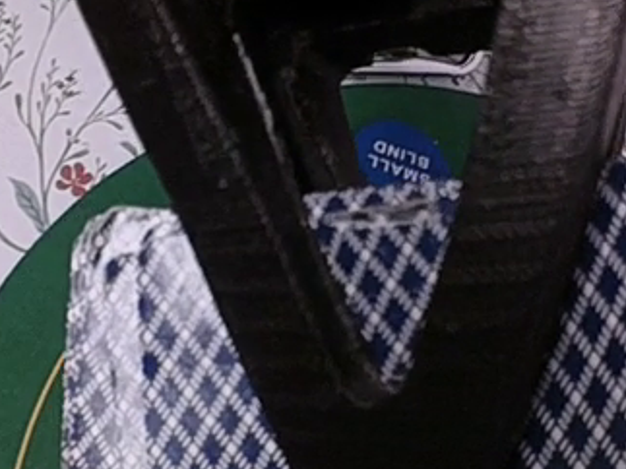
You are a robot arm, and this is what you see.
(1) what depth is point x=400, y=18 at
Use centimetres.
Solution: roughly 7.9 cm
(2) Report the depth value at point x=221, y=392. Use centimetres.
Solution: roughly 6.9 cm
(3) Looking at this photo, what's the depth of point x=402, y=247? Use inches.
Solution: roughly 2.5 in
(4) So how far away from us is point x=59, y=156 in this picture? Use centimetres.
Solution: roughly 26.7 cm
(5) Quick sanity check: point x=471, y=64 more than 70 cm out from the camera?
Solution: no
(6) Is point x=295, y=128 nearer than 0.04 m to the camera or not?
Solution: no
